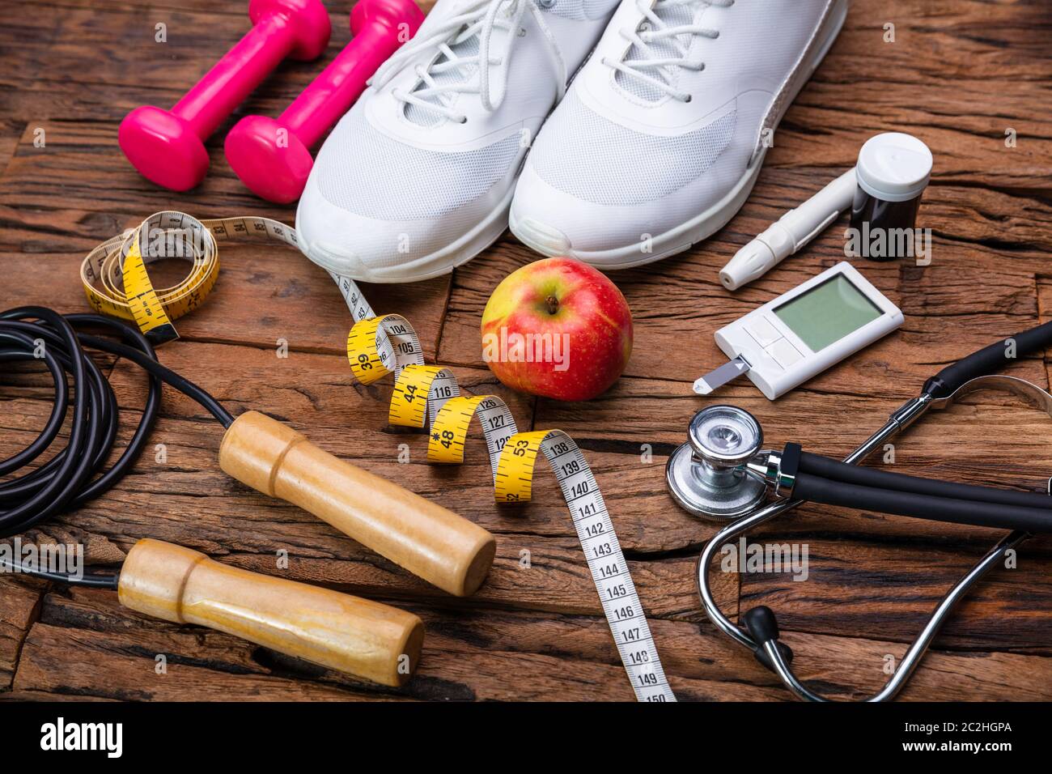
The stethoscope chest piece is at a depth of 673 millimetres.
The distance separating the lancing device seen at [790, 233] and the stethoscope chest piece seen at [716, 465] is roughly 152 millimetres.
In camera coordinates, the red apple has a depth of 695 millimetres.
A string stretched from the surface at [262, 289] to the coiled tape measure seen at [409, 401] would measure 119 millimetres.
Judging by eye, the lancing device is 766 millimetres from the camera.
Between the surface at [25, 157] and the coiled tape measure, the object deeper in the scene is the surface at [25, 157].
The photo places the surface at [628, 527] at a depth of 697 millimetres.
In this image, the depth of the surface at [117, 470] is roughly 711 millimetres.
